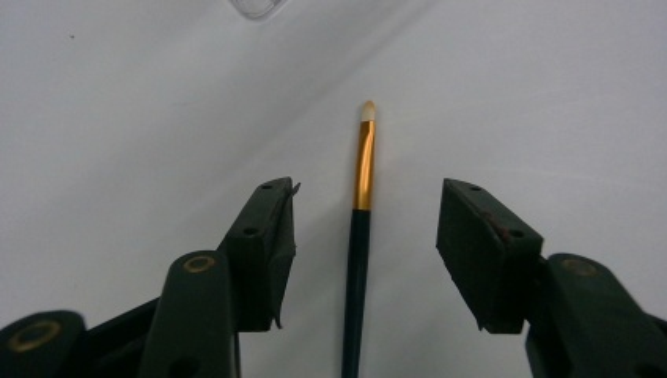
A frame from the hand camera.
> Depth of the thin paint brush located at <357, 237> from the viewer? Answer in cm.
13.3
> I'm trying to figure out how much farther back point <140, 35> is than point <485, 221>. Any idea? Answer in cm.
6.9
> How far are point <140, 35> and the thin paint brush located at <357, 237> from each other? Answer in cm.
12.7
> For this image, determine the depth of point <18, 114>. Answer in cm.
14.6
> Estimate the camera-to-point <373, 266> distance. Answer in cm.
13.5
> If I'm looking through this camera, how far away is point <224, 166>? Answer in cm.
14.0
